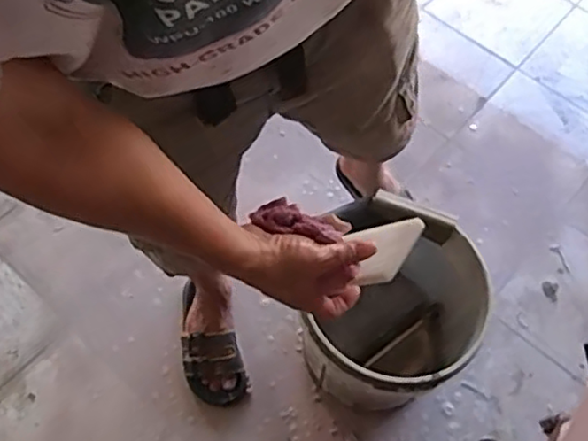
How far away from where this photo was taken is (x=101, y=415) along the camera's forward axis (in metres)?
1.180

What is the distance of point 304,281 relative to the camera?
1.993 feet

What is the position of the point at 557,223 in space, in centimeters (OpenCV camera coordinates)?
(57.3, 0.7, 142.0)

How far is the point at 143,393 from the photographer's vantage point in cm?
119.7

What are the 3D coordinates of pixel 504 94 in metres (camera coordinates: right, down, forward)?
(0.513, -0.308, 1.588)

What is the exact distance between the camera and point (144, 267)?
1333 millimetres

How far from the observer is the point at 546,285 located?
53.97 inches

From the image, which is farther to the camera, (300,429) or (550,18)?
(550,18)

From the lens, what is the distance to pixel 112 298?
4.186 feet

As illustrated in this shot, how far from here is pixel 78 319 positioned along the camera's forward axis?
1257 millimetres

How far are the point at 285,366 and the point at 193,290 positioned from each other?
0.766 ft

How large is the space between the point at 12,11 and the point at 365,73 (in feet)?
1.563

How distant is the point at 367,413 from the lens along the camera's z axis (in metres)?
1.221

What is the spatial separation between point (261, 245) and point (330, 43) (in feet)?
0.704

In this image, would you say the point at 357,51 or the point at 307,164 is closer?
the point at 357,51

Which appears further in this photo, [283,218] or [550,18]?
[550,18]

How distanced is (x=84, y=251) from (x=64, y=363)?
0.233m

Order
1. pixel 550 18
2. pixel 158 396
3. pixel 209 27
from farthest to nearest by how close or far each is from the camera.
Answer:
pixel 550 18 > pixel 158 396 > pixel 209 27

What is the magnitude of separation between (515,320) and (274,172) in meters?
0.593

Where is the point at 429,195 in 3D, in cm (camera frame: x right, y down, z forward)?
(30.3, -5.7, 146.0)

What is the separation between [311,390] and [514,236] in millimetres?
559

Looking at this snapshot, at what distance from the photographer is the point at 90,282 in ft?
4.226

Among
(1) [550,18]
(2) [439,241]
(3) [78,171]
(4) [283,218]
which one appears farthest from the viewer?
(1) [550,18]
